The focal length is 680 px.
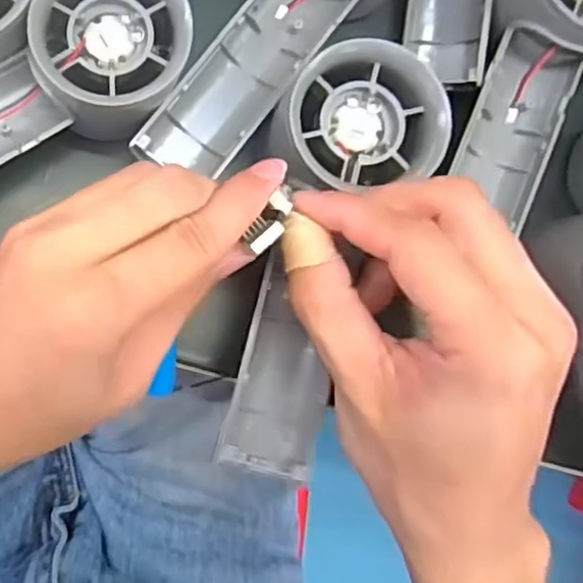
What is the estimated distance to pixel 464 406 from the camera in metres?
0.212

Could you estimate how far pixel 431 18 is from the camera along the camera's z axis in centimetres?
30.3

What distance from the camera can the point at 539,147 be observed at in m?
0.295

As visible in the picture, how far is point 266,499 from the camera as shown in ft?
1.380

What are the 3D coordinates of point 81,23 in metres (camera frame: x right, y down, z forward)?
(-0.076, -0.097, 0.227)

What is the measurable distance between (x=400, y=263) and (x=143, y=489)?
256mm

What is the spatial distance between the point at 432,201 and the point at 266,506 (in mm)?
254

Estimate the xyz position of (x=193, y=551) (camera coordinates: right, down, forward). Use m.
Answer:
(-0.062, 0.151, 0.410)

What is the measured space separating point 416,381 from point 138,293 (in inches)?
3.53

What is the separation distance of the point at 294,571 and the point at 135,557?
108 mm

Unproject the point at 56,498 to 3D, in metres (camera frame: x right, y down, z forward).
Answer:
(-0.150, 0.130, 0.416)

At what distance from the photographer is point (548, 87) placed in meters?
0.302

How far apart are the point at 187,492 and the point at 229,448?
173 mm

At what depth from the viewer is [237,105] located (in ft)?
0.879

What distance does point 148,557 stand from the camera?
39.8cm

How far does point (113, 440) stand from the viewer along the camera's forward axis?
0.404 metres

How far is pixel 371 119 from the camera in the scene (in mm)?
260
